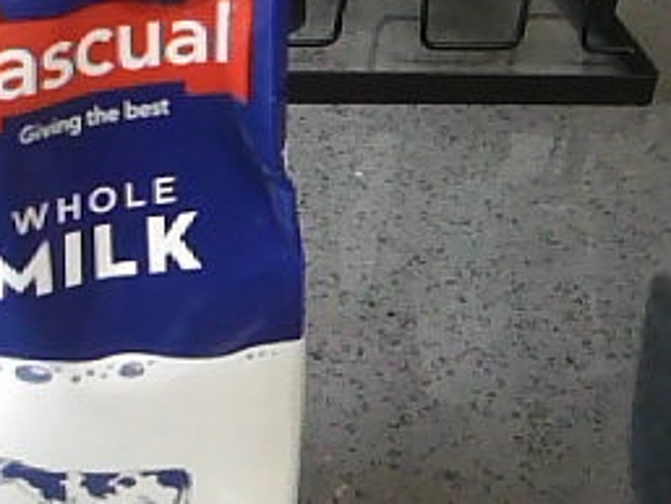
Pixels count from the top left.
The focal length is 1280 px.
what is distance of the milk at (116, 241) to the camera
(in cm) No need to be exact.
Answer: 21 cm
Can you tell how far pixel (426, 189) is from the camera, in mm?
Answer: 459 mm
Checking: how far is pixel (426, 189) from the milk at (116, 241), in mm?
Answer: 257 mm
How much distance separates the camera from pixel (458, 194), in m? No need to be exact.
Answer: 0.46 m
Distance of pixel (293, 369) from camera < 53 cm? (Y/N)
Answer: Y
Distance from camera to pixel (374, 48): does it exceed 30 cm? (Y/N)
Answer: Y
